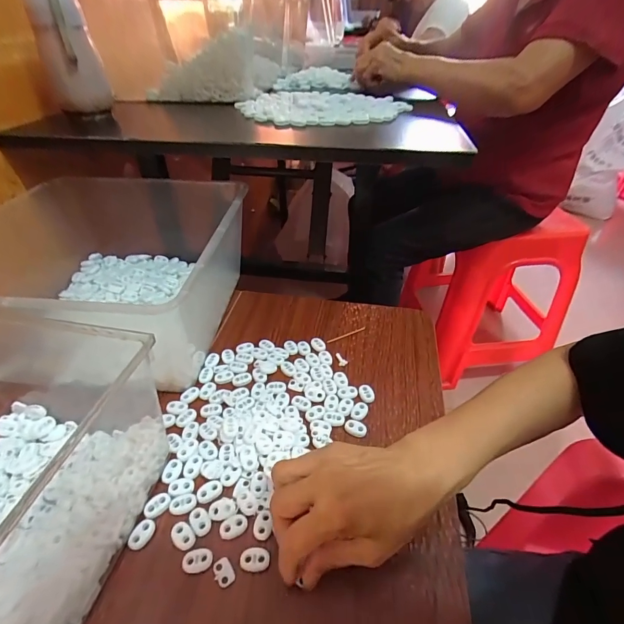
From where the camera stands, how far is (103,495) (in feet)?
1.018

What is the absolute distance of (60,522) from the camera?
286 mm

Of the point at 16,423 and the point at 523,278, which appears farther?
the point at 523,278

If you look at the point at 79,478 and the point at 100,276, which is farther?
the point at 100,276

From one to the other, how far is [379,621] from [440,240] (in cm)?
70.8

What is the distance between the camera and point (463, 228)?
0.792 m

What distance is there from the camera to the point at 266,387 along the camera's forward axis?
409mm

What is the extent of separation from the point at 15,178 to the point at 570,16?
2.842 ft

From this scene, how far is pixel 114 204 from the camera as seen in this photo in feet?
1.929

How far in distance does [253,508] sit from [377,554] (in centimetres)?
11.2

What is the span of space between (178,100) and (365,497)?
679mm

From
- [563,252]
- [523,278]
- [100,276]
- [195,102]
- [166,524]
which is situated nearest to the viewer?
[166,524]

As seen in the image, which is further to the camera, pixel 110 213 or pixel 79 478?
pixel 110 213

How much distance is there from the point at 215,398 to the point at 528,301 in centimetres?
120.7

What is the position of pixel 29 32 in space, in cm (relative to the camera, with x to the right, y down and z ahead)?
(-36.7, -36.3, 47.0)

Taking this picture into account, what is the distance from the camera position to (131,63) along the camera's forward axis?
0.841m

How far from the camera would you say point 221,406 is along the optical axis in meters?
0.392

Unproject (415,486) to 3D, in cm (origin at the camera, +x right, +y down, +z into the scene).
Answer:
(7.4, 12.5, 25.9)

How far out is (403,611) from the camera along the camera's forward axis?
269mm

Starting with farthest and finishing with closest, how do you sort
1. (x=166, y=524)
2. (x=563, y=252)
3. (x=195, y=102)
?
(x=563, y=252), (x=195, y=102), (x=166, y=524)

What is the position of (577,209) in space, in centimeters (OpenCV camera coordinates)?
(140.3, -54.0, 191.2)

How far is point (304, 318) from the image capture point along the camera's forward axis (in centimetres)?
52.8

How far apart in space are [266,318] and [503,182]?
58.0 centimetres
